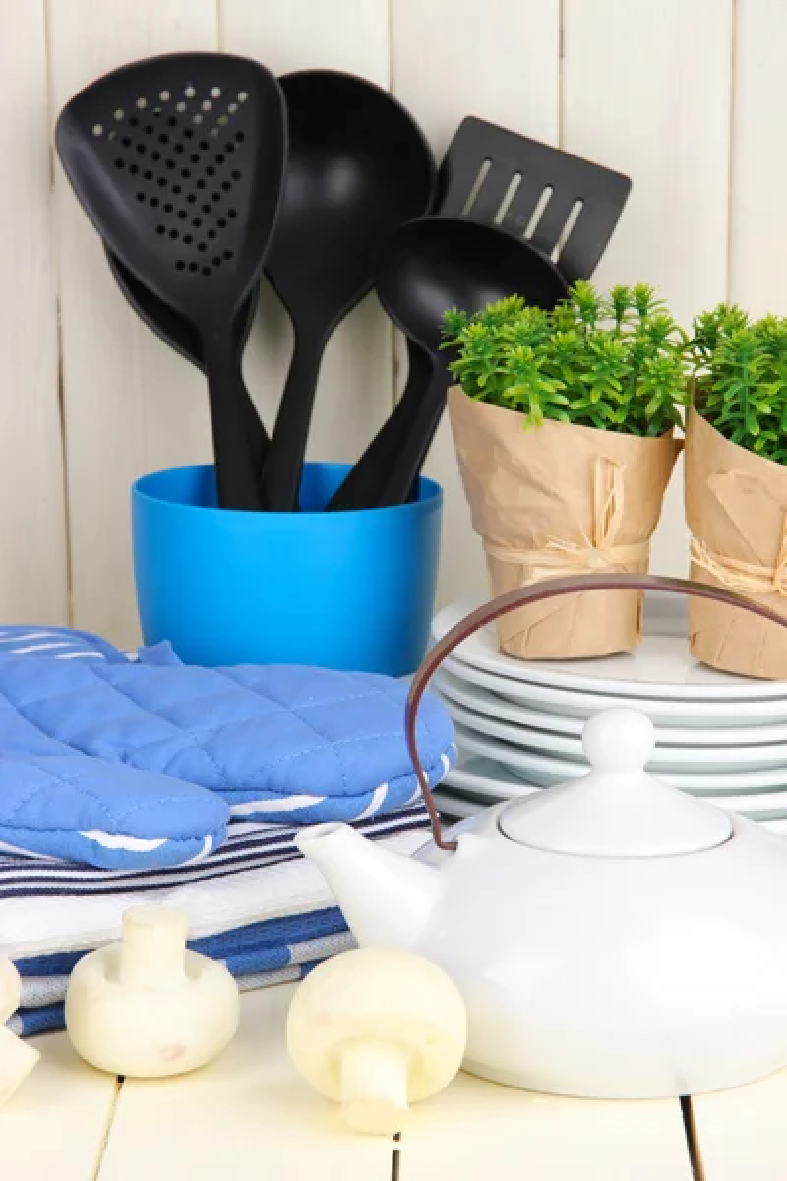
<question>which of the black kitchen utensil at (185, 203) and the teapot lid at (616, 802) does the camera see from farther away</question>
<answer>black kitchen utensil</answer>
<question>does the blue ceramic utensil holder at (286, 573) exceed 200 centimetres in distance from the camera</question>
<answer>No</answer>
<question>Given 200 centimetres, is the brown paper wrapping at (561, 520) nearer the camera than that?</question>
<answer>Yes</answer>
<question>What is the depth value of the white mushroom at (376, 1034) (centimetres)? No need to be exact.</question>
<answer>82</answer>
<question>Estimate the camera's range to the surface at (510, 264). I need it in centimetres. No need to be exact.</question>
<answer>122</answer>
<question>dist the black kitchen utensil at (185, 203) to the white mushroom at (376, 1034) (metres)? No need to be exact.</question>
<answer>0.54</answer>
